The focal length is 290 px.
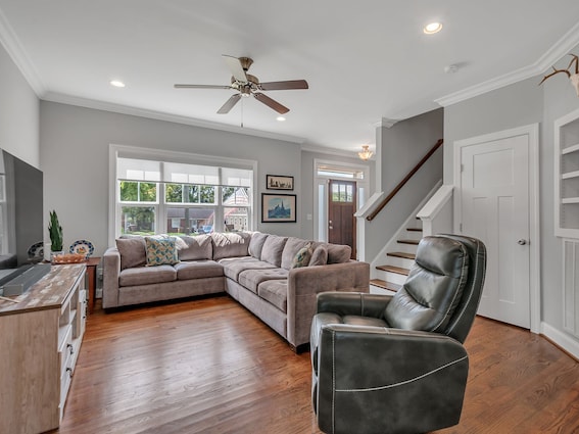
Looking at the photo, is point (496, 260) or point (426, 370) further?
point (496, 260)

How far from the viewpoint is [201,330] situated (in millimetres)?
2929

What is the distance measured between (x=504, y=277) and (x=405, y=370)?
7.84ft

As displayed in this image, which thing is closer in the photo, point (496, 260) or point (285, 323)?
point (285, 323)

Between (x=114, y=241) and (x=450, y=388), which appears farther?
(x=114, y=241)

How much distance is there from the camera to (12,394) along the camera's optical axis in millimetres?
1571

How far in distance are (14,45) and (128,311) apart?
281 cm

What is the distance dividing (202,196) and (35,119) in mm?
2206

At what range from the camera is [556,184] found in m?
2.46

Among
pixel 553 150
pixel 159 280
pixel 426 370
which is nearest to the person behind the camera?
pixel 426 370

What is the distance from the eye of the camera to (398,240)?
4480 mm

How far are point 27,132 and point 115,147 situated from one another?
1.01m

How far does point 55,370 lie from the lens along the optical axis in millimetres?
1649

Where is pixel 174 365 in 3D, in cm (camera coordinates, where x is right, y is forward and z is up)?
(-89, 227, -115)

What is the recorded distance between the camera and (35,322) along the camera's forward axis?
1.63 metres

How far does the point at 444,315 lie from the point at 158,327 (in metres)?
2.75

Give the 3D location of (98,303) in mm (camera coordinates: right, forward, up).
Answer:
(-2452, 3820, -1120)

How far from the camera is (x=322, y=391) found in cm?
137

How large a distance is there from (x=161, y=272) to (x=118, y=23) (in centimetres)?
264

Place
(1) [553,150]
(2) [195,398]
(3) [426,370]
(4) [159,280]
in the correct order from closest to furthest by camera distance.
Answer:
(3) [426,370], (2) [195,398], (1) [553,150], (4) [159,280]

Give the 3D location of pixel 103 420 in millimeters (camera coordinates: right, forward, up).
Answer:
(-1050, 1680, -1154)

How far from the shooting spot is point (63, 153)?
3.89m

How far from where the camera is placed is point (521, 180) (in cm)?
280
